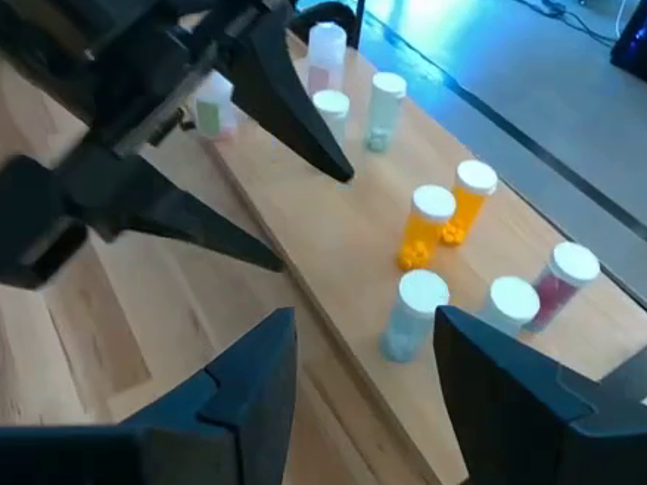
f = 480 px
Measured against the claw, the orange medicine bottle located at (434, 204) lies right.
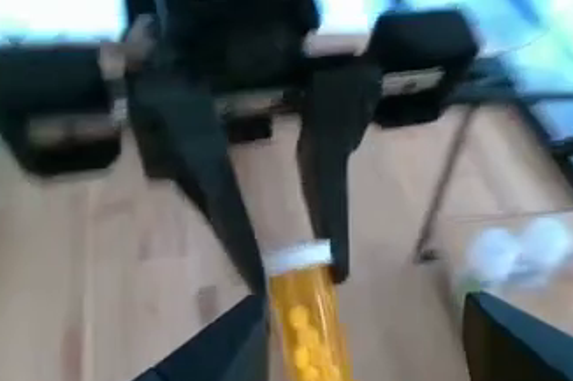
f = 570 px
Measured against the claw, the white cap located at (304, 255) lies left.
